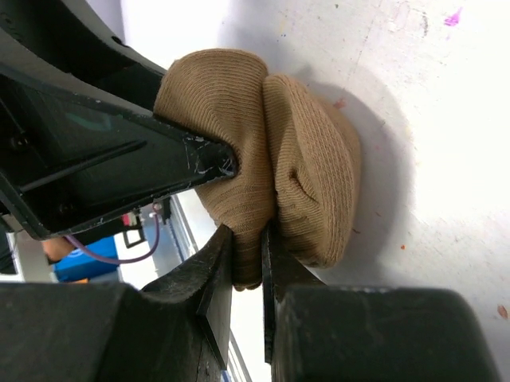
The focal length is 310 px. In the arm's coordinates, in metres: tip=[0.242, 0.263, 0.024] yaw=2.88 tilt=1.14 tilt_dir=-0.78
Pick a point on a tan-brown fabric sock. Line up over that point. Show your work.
Tan-brown fabric sock: at (243, 111)
Spot straight below the gripper: (283, 219)
Offset right in the image ≈ 0.009 m (as if seen from straight overhead; perspective puts the point's pixel left of the landing spot)
Offset up in the image ≈ 0.056 m
Image right, in the arm's axes = (cos(yaw), sin(yaw)) = (cos(2.88), sin(2.88)) = (-0.966, 0.259)
Image up, in the arm's axes = (-sin(yaw), cos(yaw)) = (-0.259, -0.966)
Move = offset right * image right + offset up * image up = 0.009 * (-0.966, 0.259) + 0.056 * (-0.259, -0.966) = (-0.023, -0.052) m
Target = tip + move = (0.242, 0.263) + (-0.023, -0.052) = (0.219, 0.211) m
Distance to move = sqrt((-0.023)^2 + (-0.052)^2) = 0.057 m
Lined up to begin with (within 0.02 m)? 0.057 >= 0.02, so no
